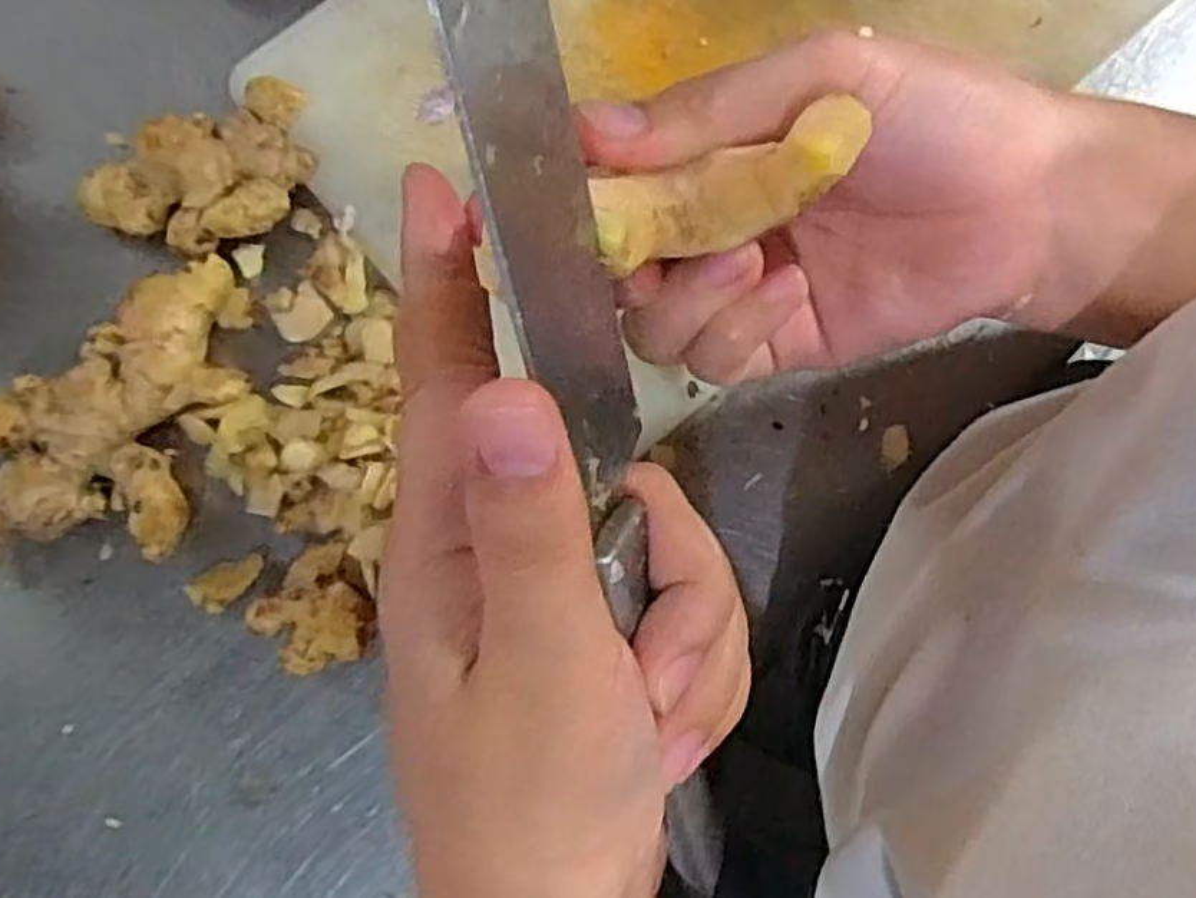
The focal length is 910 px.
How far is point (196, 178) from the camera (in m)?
0.358
